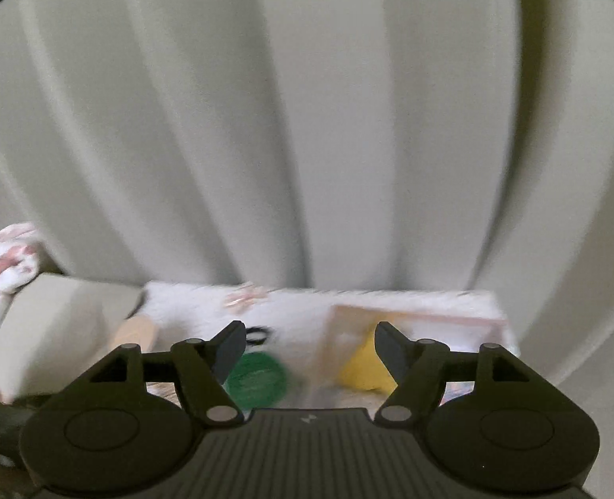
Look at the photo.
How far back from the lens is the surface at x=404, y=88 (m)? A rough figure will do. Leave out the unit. 0.24
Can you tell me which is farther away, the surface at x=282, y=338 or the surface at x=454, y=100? surface at x=282, y=338
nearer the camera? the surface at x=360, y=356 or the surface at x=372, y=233 surface at x=360, y=356
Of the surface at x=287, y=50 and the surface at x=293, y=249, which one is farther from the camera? surface at x=293, y=249
